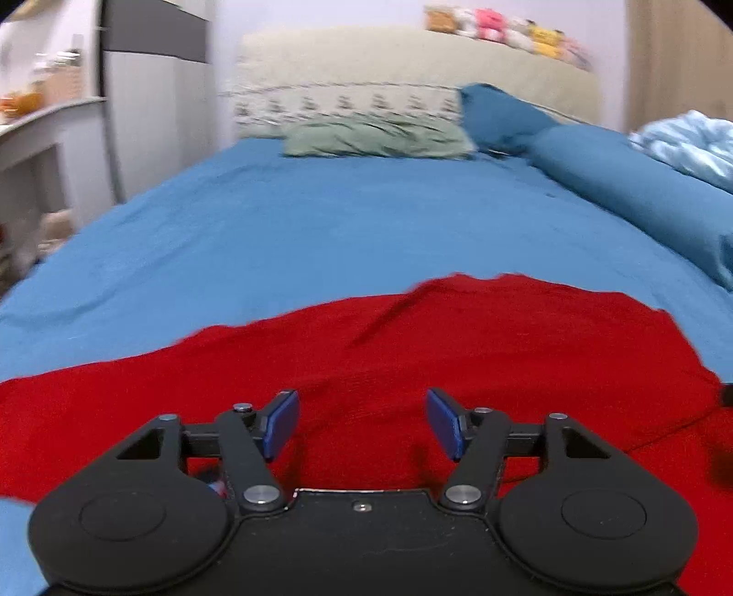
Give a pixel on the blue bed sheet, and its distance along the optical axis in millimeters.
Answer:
(298, 229), 451 millimeters

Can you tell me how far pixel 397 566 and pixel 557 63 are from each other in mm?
1894

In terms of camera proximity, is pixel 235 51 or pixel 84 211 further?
pixel 235 51

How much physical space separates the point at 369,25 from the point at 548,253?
1396 mm

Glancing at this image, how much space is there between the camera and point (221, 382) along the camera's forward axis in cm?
22.0

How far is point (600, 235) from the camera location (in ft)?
1.60

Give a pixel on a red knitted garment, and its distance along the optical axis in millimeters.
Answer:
(458,349), 254 millimeters

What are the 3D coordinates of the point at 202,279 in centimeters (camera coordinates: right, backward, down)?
(-17.4, -33.7, -4.3)

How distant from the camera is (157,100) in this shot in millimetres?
870

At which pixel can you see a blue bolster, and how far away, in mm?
(642, 184), 501 mm

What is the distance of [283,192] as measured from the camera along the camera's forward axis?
23.94 inches

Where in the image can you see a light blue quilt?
(687, 147)

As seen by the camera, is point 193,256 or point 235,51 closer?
point 193,256

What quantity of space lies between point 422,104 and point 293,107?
1.824 feet

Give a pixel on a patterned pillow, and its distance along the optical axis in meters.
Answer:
[339,103], 1.246 meters

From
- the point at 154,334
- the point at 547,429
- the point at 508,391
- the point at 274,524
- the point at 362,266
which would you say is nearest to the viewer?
the point at 274,524

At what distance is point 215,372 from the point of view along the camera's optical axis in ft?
0.75

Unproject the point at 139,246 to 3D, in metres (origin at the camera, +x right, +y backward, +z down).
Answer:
(-0.323, -0.405, -0.105)

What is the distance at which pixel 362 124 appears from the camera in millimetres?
1019

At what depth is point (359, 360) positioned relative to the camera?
242 mm

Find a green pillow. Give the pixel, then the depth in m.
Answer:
(376, 138), 0.994 m

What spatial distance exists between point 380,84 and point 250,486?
5.069ft

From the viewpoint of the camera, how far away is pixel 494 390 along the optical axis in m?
0.22
